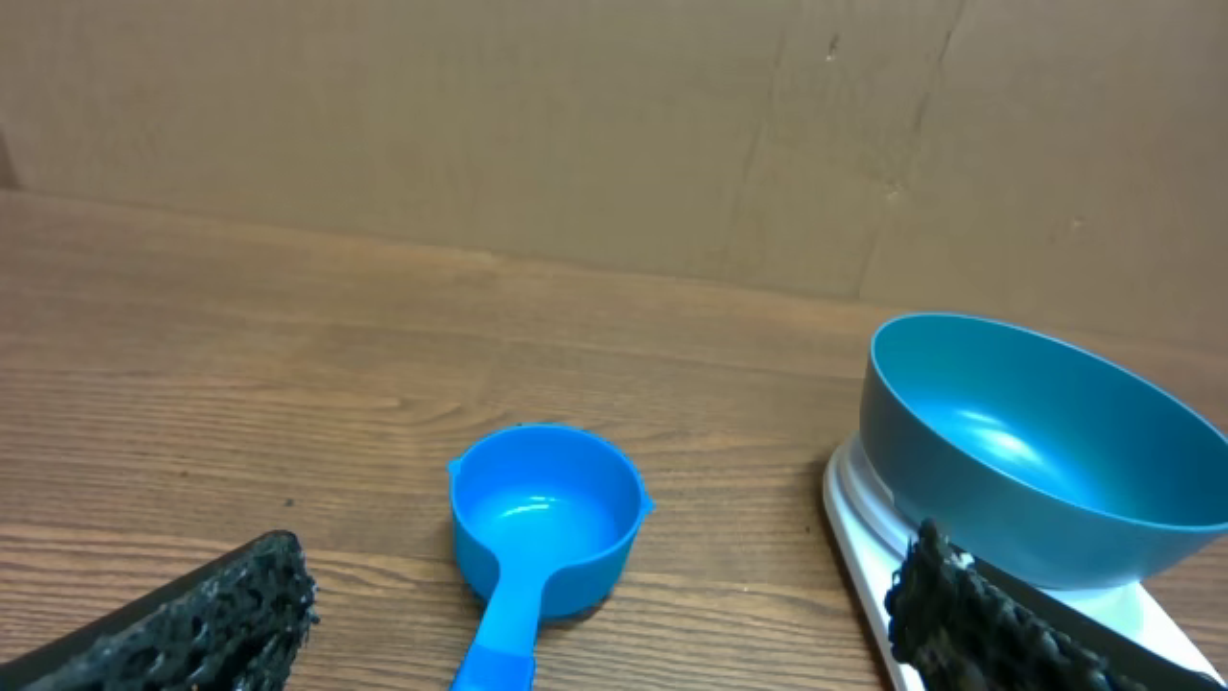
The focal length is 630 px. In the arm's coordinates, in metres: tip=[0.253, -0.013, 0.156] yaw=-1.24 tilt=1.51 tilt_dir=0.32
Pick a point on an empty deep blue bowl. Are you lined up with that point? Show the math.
Empty deep blue bowl: pixel (1048, 446)
Spot straight below the gripper: below the image
Offset right in the image ≈ 0.273 m
Offset up in the image ≈ 0.220 m
Image right, in the arm's axes = (cos(yaw), sin(yaw)) = (cos(-1.24), sin(-1.24)) = (0.325, -0.946)
Image up, in the arm's axes = (-sin(yaw), cos(yaw)) = (0.946, 0.325)
Move = offset right × image right + offset up × image up = 0.273 × (0.325, -0.946) + 0.220 × (0.946, 0.325) = (0.297, -0.187) m
Target = tip + move = (0.253, -0.013) + (0.297, -0.187) = (0.550, -0.200) m
Distance to move = √(0.297² + (-0.187)²) = 0.351 m
Lined up (within 0.02 m)? 0.351 ≥ 0.02, so no
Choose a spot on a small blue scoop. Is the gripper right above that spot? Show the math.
Small blue scoop: pixel (540, 538)
Spot straight below the gripper: below the image
Offset right in the image ≈ -0.012 m
Offset up in the image ≈ 0.151 m
Image right, in the arm's axes = (cos(yaw), sin(yaw)) = (cos(-1.24), sin(-1.24)) = (0.325, -0.946)
Image up, in the arm's axes = (-sin(yaw), cos(yaw)) = (0.946, 0.325)
Move = offset right × image right + offset up × image up = -0.012 × (0.325, -0.946) + 0.151 × (0.946, 0.325) = (0.139, 0.060) m
Target = tip + move = (0.253, -0.013) + (0.139, 0.060) = (0.392, 0.047) m
Distance to move = √(0.139² + 0.060²) = 0.151 m
Lined up (within 0.02 m)? 0.151 ≥ 0.02, so no
